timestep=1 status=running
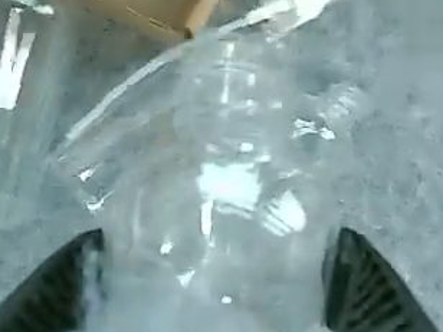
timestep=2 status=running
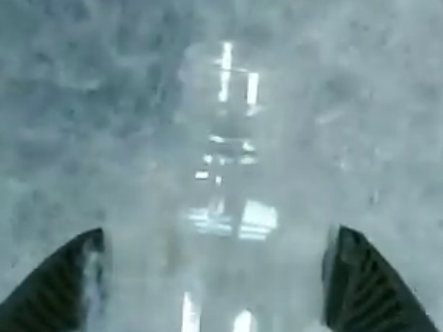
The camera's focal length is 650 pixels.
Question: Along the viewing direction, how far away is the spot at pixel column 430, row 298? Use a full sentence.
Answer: Measured from the camera, the spot at pixel column 430, row 298 is 16.1 centimeters away.

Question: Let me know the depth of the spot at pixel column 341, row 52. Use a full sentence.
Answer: Looking through the camera, the spot at pixel column 341, row 52 is about 14.2 centimeters away.

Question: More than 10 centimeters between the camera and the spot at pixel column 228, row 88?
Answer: yep

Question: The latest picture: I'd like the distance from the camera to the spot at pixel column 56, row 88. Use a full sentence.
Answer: The spot at pixel column 56, row 88 appears at a camera distance of 13.9 centimeters.

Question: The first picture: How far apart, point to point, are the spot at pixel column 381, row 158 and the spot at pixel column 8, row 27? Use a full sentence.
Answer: The 3D distance between the spot at pixel column 381, row 158 and the spot at pixel column 8, row 27 comes to 17.0 centimeters.

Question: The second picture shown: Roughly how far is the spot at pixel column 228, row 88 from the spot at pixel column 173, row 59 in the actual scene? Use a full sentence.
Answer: The estimated distance from the spot at pixel column 173, row 59 to the spot at pixel column 228, row 88 is 1.4 centimeters.

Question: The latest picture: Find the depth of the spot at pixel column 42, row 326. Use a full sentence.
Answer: The spot at pixel column 42, row 326 lies at roughly 9.7 centimeters from the camera.

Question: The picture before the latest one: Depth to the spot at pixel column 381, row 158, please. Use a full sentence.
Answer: The distance from the camera to the spot at pixel column 381, row 158 is 29.6 centimeters.

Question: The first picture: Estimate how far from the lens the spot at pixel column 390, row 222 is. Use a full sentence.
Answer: The spot at pixel column 390, row 222 is at a depth of 29.6 centimeters.

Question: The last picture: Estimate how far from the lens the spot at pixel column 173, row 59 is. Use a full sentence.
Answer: Seen from the camera, the spot at pixel column 173, row 59 lies at a depth of 13.9 centimeters.

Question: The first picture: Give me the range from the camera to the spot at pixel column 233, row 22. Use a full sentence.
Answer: The spot at pixel column 233, row 22 appears at a camera distance of 28.8 centimeters.

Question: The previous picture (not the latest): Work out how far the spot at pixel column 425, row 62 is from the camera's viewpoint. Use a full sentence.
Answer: The camera sees the spot at pixel column 425, row 62 at a depth of 30.1 centimeters.

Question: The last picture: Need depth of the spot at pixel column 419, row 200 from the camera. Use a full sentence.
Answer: The range from the camera to the spot at pixel column 419, row 200 is 15.3 centimeters.

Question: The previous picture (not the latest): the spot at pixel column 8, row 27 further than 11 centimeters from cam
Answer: yep

